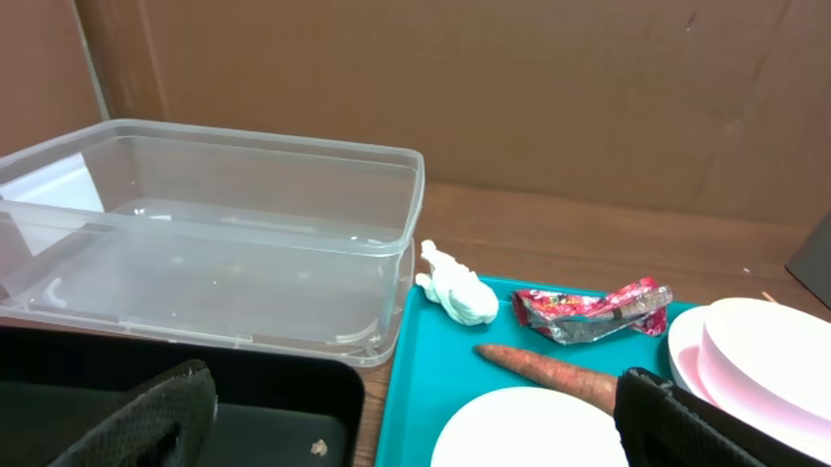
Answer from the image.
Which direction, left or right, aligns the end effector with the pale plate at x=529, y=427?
right
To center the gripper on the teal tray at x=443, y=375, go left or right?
right
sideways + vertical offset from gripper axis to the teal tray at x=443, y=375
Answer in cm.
2.0 right / 15.3 down
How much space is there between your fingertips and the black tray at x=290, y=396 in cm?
19.9
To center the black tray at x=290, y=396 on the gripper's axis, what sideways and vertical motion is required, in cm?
7.9 left / 13.6 down
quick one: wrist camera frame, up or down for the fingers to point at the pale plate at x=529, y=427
down
